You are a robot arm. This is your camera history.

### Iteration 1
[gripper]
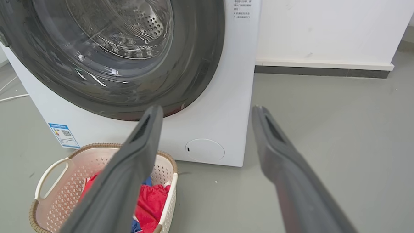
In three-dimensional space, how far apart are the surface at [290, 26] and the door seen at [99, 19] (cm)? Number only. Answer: 80.0
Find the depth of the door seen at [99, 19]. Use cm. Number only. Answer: 48.3
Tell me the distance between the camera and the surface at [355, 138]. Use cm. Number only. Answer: 80.9

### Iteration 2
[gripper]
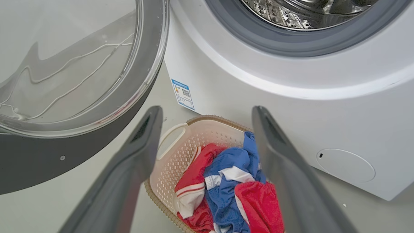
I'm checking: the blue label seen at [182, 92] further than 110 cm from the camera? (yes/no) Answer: No.

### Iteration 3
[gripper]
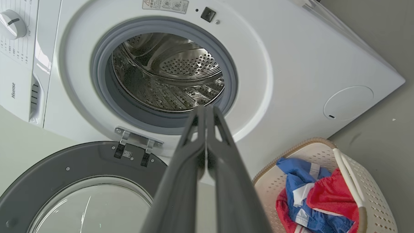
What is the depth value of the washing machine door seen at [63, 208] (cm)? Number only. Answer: 51.8
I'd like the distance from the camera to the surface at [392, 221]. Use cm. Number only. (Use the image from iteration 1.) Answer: 59.6
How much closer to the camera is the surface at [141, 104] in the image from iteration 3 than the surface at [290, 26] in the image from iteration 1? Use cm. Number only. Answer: 31.4
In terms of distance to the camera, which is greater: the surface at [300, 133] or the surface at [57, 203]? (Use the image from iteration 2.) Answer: surface at [57, 203]
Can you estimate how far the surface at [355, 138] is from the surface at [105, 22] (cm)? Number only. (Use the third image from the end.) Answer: 87.2
